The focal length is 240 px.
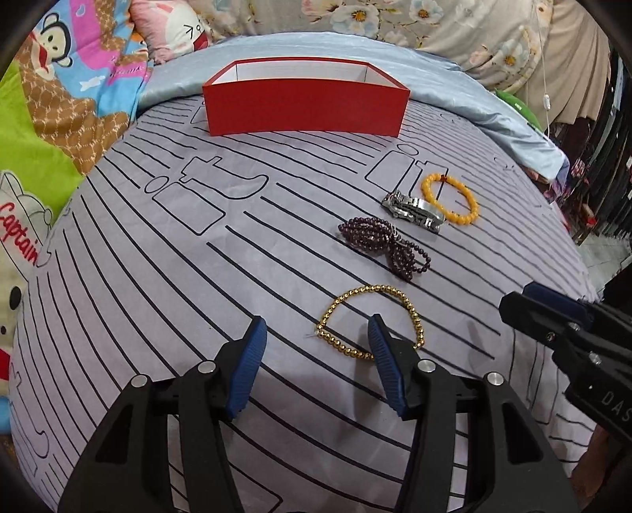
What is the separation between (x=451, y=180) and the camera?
21.3 cm

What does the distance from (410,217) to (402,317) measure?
8.1 cm

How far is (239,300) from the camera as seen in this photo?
0.438ft

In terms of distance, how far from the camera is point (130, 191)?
178 millimetres

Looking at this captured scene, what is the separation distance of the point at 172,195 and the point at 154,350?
0.426 feet

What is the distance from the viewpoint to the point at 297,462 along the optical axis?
8.4cm

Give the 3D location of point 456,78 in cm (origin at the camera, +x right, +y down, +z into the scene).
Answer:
(57.5, -73.2, 67.1)

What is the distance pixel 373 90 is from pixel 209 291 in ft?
0.807

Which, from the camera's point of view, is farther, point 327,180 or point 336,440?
point 327,180

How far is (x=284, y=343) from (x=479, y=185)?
25.9 centimetres

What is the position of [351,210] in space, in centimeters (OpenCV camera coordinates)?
(2.6, -3.5, 18.0)

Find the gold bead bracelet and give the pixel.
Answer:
(377, 288)

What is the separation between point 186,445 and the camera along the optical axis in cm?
4.1

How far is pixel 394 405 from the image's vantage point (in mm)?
70

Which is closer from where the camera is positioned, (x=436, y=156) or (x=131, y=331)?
(x=131, y=331)

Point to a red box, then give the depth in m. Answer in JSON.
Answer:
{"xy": [304, 104], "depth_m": 0.222}

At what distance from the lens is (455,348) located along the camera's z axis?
0.403 ft

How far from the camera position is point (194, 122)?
264 millimetres

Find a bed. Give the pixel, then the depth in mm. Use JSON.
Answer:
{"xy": [157, 276], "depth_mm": 135}

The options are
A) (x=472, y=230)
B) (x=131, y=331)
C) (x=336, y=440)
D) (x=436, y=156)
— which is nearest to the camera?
(x=336, y=440)
